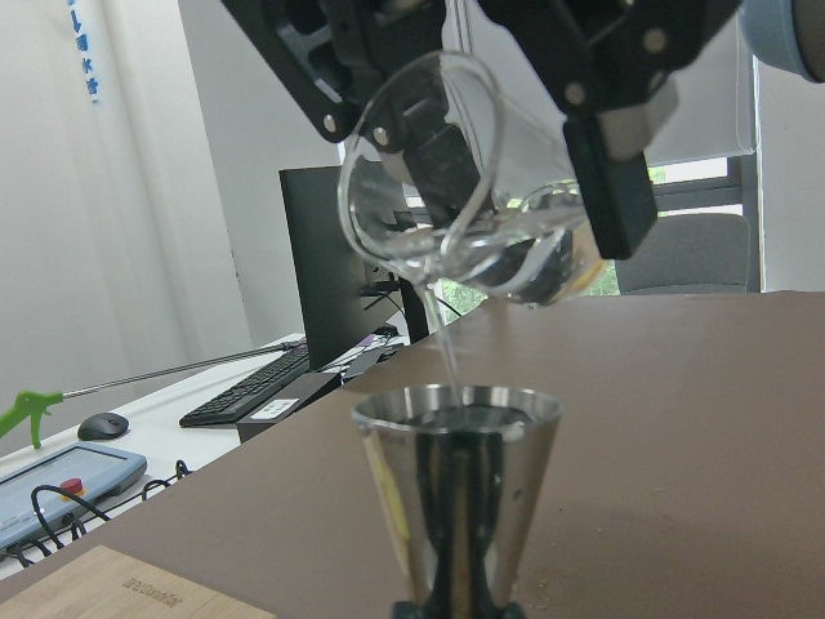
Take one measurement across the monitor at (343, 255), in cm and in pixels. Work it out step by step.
True span: about 31.2 cm
Opposite edges: (329, 166), (357, 342)
Span in the image = sqrt((357 - 329)^2 + (342 - 166)^2) = 178 px
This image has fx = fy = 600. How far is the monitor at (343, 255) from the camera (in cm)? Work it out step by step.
Distance from the camera = focal length * true span / span in the image = 600 * 31.2 / 178 = 105.2 cm
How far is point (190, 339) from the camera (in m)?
2.619
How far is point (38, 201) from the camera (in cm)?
244.9
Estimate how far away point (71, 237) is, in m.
2.562
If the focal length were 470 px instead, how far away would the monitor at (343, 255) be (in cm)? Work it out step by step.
Distance from the camera = focal length * true span / span in the image = 470 * 31.2 / 178 = 82.4 cm
